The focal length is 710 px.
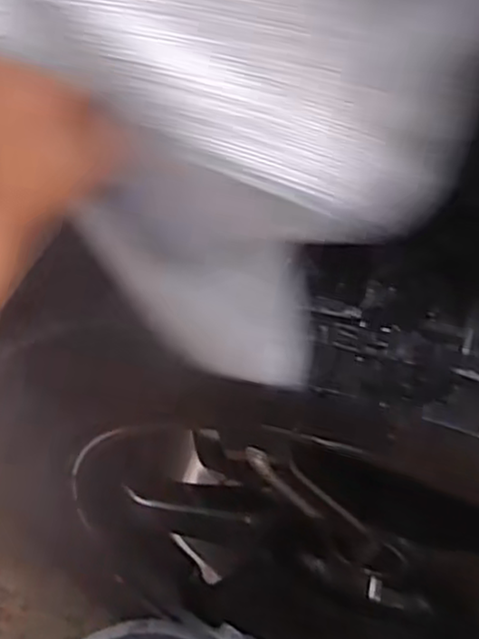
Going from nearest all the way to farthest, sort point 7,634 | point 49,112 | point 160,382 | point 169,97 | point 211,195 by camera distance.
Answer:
point 169,97
point 49,112
point 211,195
point 160,382
point 7,634

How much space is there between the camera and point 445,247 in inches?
15.46

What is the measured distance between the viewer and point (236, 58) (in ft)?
0.752

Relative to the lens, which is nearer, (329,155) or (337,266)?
(329,155)

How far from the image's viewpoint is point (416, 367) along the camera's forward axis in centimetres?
38.0

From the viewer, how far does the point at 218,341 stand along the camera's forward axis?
37.5 cm

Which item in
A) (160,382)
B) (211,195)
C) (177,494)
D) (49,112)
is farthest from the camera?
(177,494)

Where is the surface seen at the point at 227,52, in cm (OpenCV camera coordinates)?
(-0.3, -9.0, 22.9)

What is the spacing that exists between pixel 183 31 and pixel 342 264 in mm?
195

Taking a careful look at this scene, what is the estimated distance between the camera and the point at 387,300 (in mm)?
381

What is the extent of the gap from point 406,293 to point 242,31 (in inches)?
7.53

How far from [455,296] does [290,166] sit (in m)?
0.166

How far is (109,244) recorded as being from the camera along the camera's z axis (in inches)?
13.91

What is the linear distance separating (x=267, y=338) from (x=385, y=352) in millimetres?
59

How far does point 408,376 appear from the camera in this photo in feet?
1.255

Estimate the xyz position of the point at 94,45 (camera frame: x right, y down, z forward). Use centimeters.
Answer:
(-5.0, -9.5, 23.0)

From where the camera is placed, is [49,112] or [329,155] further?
[49,112]

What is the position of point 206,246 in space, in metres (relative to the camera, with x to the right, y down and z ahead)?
(-0.017, -0.038, 0.359)

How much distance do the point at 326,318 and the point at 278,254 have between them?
45 millimetres

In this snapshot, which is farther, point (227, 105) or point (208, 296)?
point (208, 296)

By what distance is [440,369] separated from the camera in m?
0.377

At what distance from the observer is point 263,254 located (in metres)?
0.364
